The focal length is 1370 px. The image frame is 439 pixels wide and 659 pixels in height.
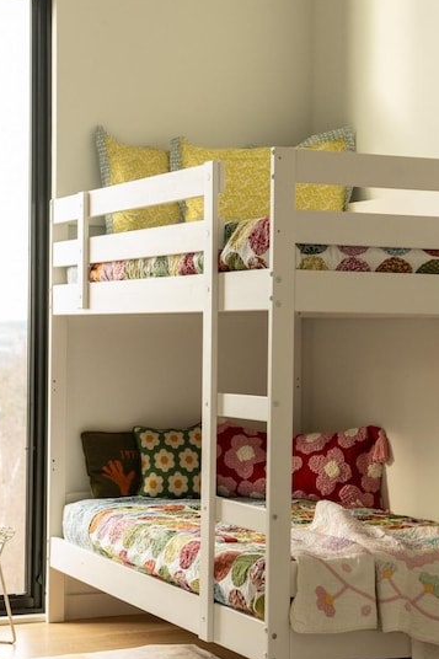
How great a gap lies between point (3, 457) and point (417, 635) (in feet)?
6.37

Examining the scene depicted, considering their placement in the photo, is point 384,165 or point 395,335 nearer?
point 384,165

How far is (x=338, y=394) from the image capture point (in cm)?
480

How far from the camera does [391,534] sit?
3746mm

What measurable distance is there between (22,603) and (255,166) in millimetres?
1695

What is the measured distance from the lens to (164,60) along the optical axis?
4873mm

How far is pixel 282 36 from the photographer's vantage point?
5057mm

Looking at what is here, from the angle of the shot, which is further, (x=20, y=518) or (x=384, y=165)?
(x=20, y=518)

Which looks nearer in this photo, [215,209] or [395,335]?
[215,209]

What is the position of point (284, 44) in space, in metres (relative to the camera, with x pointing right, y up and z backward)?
(0.24, 1.06, -5.06)

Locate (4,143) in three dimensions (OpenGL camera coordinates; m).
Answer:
(-0.74, 0.64, -4.76)

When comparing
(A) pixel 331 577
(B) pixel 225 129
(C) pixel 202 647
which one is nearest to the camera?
(A) pixel 331 577

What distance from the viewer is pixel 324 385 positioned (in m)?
4.90

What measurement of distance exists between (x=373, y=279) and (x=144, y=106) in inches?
74.9

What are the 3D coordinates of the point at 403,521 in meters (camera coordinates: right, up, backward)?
(0.54, -0.57, -4.03)

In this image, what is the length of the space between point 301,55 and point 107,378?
1.41 m

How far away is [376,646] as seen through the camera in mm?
3265

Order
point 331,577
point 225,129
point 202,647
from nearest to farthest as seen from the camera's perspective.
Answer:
point 331,577 → point 202,647 → point 225,129

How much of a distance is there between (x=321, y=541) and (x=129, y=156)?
1.74 meters

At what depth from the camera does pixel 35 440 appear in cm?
476

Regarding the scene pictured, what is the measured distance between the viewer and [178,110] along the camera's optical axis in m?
4.89

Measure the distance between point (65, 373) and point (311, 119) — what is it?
134cm

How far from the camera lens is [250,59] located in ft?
16.4
